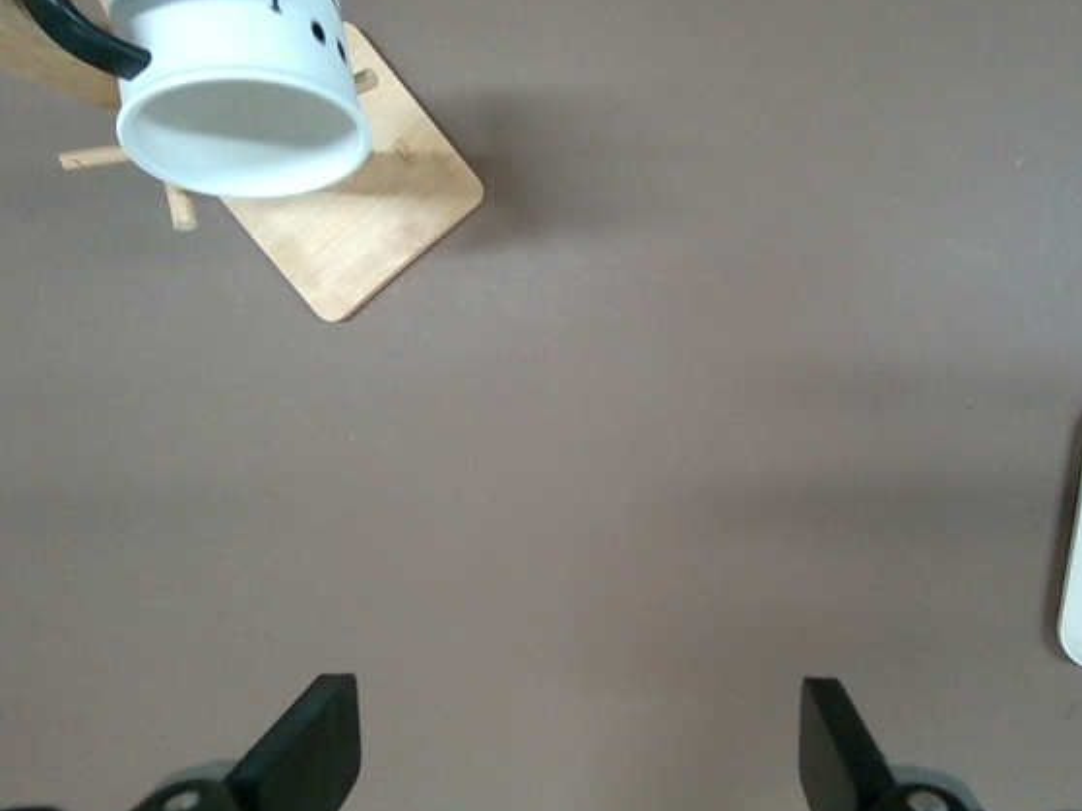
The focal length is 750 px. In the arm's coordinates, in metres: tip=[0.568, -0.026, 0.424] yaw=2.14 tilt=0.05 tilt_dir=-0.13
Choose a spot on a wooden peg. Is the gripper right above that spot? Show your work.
Wooden peg: at (179, 200)
Where the gripper would land: (631, 443)
Gap right in the picture ≈ -0.201 m
Gap up in the picture ≈ 0.149 m
Picture right, in the arm's axes = (cos(yaw), sin(yaw)) = (cos(2.14), sin(2.14)) = (-0.539, 0.842)
Picture up, in the arm's axes = (-sin(yaw), cos(yaw)) = (-0.842, -0.539)
Move = gap right × picture right + gap up × picture up = -0.201 × (-0.539, 0.842) + 0.149 × (-0.842, -0.539) = (-0.017, -0.250) m
Target = tip + move = (0.568, -0.026) + (-0.017, -0.250) = (0.551, -0.276) m
Length of the move = √((-0.017)² + (-0.250)²) = 0.251 m
Lined up (within 0.02 m)? 0.251 ≥ 0.02, so no
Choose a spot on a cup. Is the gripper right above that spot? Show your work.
Cup: at (225, 51)
Where the gripper would land: (631, 443)
Gap right in the picture ≈ -0.133 m
Gap up in the picture ≈ 0.186 m
Picture right, in the arm's axes = (cos(yaw), sin(yaw)) = (cos(2.14), sin(2.14)) = (-0.539, 0.842)
Picture up, in the arm's axes = (-sin(yaw), cos(yaw)) = (-0.842, -0.539)
Move = gap right × picture right + gap up × picture up = -0.133 × (-0.539, 0.842) + 0.186 × (-0.842, -0.539) = (-0.085, -0.212) m
Target = tip + move = (0.568, -0.026) + (-0.085, -0.212) = (0.483, -0.238) m
Length of the move = √((-0.085)² + (-0.212)²) = 0.228 m
Lined up (within 0.02 m)? 0.228 ≥ 0.02, so no
